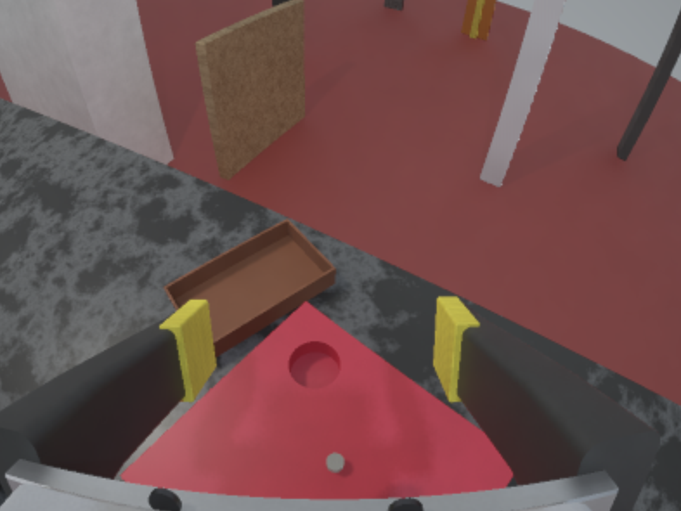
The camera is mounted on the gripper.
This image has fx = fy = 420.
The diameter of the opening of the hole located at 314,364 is 1.3 in.
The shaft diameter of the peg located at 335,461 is 0.4 in.
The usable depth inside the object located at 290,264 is 0.7 in.
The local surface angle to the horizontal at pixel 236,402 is 0°.
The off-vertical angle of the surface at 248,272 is 90°.
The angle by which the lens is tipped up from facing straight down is 40°.
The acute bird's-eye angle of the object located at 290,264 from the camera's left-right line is 38°.
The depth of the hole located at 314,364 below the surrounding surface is 0.6 in.
